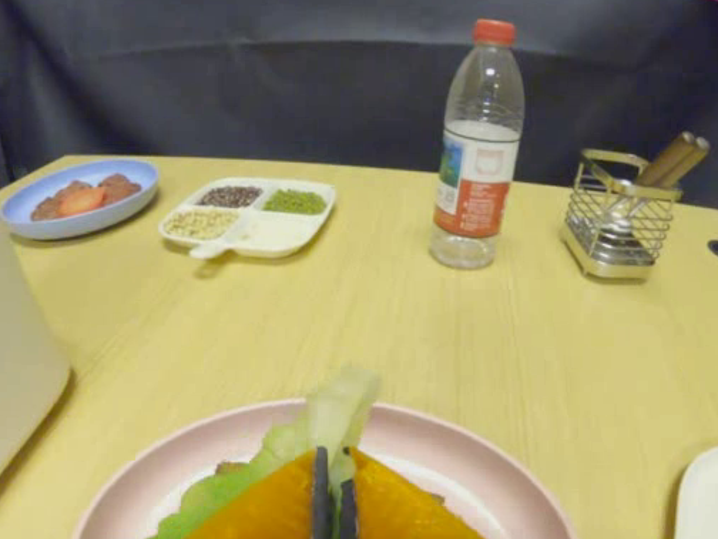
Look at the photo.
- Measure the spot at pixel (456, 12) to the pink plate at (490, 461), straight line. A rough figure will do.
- approx. 27 inches
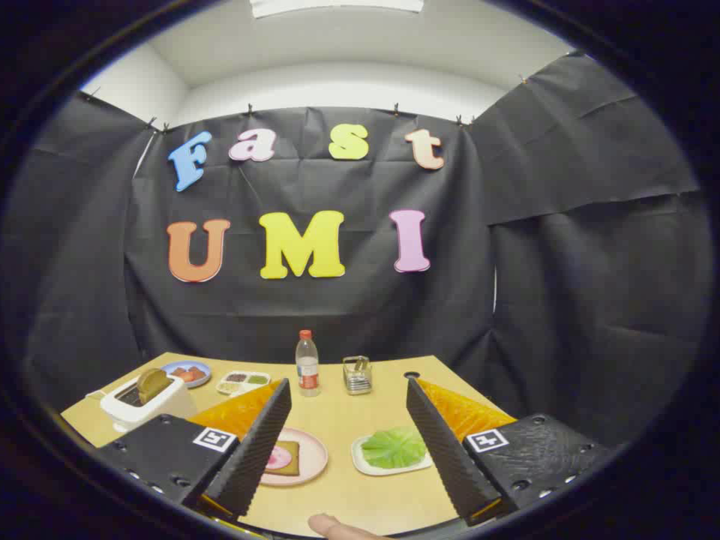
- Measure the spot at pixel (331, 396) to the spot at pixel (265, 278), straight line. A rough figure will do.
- approx. 23 inches
